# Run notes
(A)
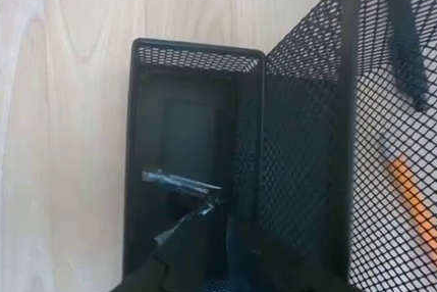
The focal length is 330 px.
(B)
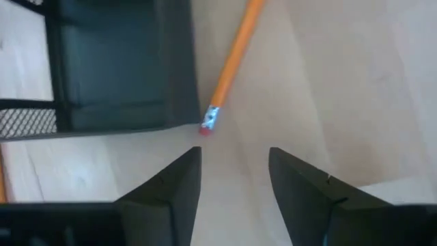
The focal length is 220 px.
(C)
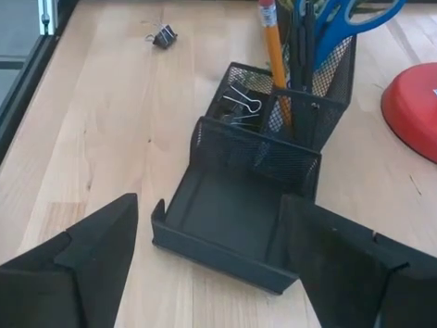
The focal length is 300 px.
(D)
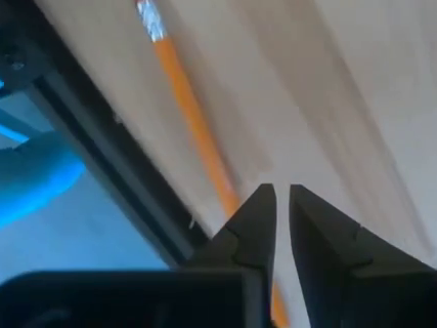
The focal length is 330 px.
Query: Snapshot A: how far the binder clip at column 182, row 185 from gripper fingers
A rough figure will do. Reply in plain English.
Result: Something like 0.06 metres.
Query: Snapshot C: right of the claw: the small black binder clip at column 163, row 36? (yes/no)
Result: no
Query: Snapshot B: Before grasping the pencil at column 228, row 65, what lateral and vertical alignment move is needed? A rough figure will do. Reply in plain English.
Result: Shift it 0.00 metres left and 0.04 metres up.
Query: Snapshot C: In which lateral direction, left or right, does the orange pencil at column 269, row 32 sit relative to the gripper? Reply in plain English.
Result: Hmm, right.
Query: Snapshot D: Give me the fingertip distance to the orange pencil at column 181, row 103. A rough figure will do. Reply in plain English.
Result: The fingertips are 0.06 metres from the orange pencil at column 181, row 103.
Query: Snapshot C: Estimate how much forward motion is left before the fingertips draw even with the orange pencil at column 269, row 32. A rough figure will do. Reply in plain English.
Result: I'd say 0.08 metres.
